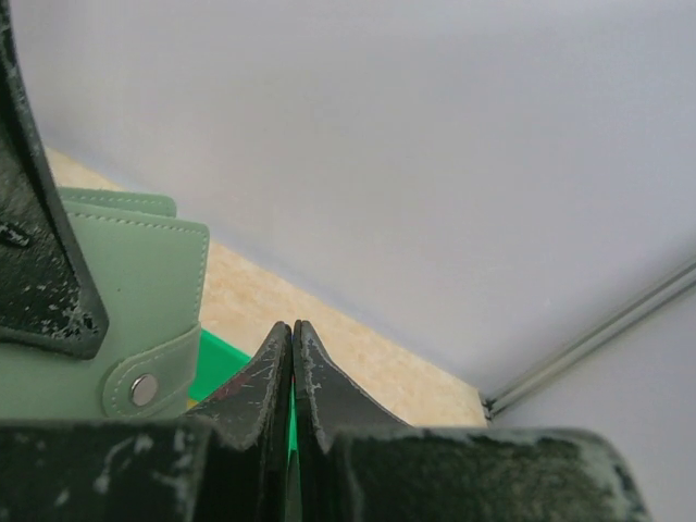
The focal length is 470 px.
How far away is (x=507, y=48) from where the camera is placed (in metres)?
0.595

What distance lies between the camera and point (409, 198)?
70.5 centimetres

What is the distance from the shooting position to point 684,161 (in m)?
0.681

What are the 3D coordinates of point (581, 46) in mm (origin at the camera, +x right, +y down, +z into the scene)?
(282, -261, 596)

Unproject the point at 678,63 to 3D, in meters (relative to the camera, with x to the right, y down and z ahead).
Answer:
(0.403, -0.242, 0.611)

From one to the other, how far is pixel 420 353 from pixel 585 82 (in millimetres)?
499

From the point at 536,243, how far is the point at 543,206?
64 millimetres

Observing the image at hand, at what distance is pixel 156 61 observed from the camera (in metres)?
0.590

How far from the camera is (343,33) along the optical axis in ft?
1.900

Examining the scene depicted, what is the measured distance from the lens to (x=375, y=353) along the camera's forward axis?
786mm

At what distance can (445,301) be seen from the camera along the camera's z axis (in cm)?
81.3

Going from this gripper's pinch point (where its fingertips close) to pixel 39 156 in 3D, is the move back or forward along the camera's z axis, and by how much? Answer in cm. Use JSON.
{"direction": "back", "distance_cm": 5.0}

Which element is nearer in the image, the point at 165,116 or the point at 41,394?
the point at 41,394

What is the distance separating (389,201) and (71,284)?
0.617 metres

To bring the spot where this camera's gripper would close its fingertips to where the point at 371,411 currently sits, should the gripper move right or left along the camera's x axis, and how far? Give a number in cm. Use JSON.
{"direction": "right", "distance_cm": 2.1}

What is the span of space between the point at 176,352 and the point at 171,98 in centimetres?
56.1

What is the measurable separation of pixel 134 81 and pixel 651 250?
79.7 centimetres

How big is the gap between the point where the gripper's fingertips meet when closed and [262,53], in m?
0.533

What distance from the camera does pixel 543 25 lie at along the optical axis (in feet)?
1.912

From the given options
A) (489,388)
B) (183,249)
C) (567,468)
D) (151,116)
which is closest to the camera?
(567,468)

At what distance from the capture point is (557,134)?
0.656 m

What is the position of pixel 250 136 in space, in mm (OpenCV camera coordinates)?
(-137, -174, 648)

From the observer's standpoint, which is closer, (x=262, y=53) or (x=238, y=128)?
(x=262, y=53)

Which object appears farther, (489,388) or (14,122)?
(489,388)

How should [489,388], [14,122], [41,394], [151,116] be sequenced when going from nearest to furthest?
1. [14,122]
2. [41,394]
3. [151,116]
4. [489,388]

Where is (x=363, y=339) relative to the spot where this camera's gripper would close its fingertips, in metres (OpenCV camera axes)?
(0.042, 0.110, 0.643)

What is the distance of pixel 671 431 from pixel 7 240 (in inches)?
31.98
